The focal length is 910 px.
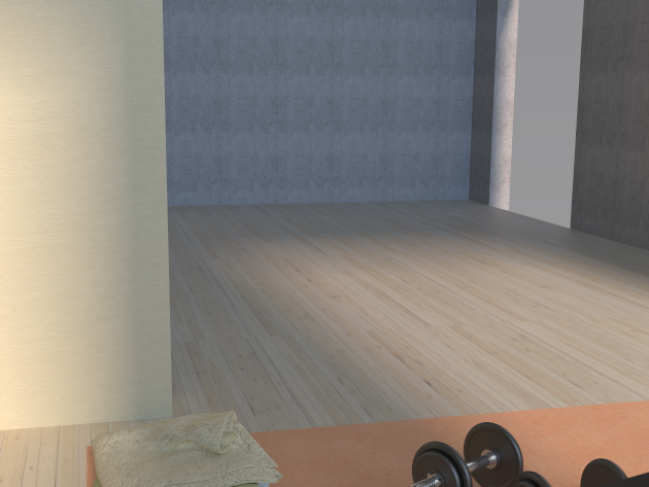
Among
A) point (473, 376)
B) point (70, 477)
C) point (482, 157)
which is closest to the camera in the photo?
point (70, 477)

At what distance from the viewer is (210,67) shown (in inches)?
307

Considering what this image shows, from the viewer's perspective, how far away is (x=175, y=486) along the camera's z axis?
1.88 meters

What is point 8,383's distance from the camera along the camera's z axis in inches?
103

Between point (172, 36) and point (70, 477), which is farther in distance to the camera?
point (172, 36)

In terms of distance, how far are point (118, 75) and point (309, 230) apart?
4047 mm

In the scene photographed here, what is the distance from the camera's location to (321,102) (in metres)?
8.07

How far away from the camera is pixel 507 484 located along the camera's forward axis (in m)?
2.19

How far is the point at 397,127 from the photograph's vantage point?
8275 mm

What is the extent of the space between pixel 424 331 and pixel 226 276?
146cm

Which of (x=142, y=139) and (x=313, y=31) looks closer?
(x=142, y=139)

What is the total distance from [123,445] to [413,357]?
5.04 feet

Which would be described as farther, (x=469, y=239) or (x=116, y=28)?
(x=469, y=239)

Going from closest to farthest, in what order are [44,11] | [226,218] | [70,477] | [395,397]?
[70,477] → [44,11] → [395,397] → [226,218]

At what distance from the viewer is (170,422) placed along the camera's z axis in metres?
2.14

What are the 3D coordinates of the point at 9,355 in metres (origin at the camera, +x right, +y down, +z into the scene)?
(-0.90, 0.32, 2.60)

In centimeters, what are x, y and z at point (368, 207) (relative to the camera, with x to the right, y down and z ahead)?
(38, -31, 789)

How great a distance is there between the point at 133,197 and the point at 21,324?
485 millimetres

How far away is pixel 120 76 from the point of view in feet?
8.39

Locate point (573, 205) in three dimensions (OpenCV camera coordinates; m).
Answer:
(1.82, -0.28, 6.70)

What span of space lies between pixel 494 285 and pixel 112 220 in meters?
2.58

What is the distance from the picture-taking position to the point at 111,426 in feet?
8.75

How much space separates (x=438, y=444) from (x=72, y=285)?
1.17 meters
